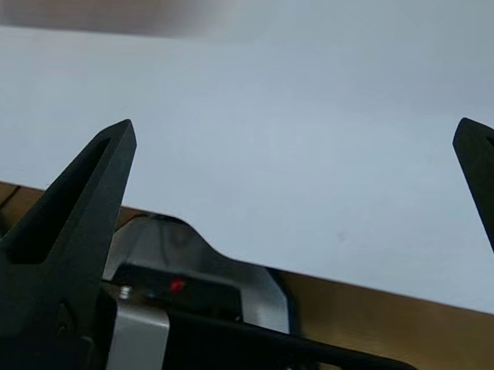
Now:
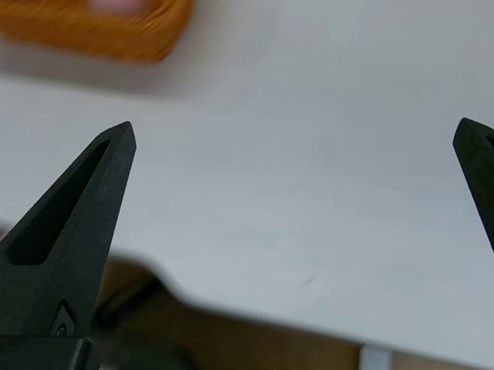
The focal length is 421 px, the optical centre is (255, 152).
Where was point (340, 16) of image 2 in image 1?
out of view
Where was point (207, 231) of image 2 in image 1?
[237, 182]
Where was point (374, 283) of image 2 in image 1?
[406, 227]
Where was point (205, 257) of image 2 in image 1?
[238, 209]
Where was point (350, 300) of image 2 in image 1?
[381, 246]
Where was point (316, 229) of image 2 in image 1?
[346, 173]
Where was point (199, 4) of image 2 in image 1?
out of view
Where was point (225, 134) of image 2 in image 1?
[245, 70]
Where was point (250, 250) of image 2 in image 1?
[281, 200]
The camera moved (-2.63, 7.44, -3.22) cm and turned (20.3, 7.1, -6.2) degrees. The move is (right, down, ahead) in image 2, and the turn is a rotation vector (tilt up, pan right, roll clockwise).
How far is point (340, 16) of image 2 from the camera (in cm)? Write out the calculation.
Same point in image 1: out of view, so can't triangulate
Depth ≈ 50.6 cm
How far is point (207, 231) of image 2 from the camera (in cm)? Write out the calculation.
Same point in image 1: (237, 182)
Lens distortion: small
With the camera's turn undone = (237, 182) rotated by (-20.3, -7.1, 6.2) degrees = (167, 339)
Disparity in y = 339 − 231 = 108 px
Pixels from centre = 339 − 152 = 187 px
Depth = (focal length × move down − pixels from centre × move ahead) ÷ disparity = (421 × 7.44 − 187 × (-3.22)) ÷ 108 = (3132.24 − (-602.14)) ÷ 108 = 3734.38 ÷ 108 = 34.6 cm
